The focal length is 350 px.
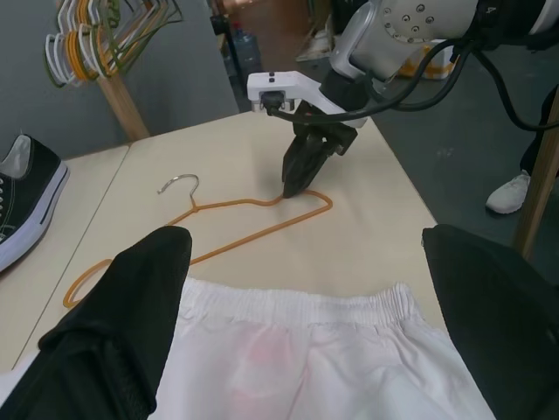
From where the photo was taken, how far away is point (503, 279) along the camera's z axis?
0.067 m

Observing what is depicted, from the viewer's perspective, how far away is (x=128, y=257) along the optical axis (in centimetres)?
7.9

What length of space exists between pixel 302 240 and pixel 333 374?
13.8 centimetres

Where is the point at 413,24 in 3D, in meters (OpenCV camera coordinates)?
(0.104, -0.144, 0.263)

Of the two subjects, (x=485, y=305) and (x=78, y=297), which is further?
(x=78, y=297)

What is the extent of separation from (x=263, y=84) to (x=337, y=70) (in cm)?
6.7

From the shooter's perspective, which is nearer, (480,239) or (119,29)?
(480,239)

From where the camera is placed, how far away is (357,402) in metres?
0.190

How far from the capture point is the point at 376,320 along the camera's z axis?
0.748 feet

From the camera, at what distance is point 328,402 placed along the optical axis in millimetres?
194

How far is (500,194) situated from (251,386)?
4.441ft

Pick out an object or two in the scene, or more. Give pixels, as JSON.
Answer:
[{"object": "thin yellow-gold wire hanger", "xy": [254, 202]}]

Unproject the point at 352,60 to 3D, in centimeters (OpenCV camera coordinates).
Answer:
(6.4, -13.1, 29.6)

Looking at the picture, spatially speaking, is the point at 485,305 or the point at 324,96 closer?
the point at 485,305

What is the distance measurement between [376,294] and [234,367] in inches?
4.42

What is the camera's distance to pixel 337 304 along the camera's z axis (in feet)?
0.810

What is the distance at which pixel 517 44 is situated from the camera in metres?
0.257

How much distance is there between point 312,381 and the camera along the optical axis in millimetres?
207
